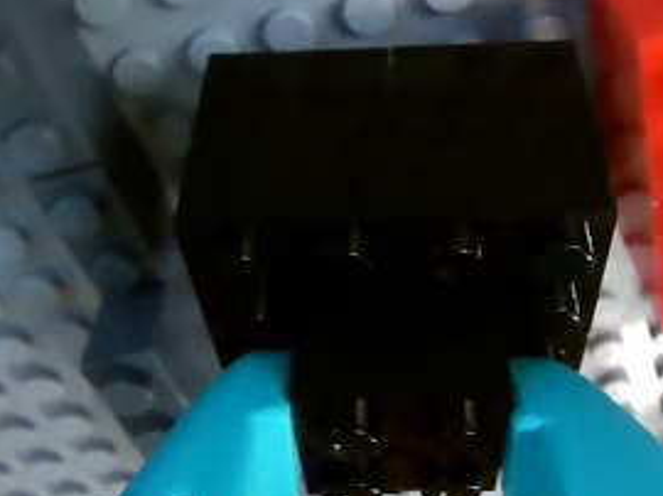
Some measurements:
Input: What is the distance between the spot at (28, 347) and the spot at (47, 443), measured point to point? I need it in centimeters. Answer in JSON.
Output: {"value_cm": 1.8}
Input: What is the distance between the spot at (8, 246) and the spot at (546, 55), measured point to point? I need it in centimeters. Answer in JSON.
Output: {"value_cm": 5.8}
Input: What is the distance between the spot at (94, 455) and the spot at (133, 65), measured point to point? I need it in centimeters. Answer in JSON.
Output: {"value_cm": 5.8}
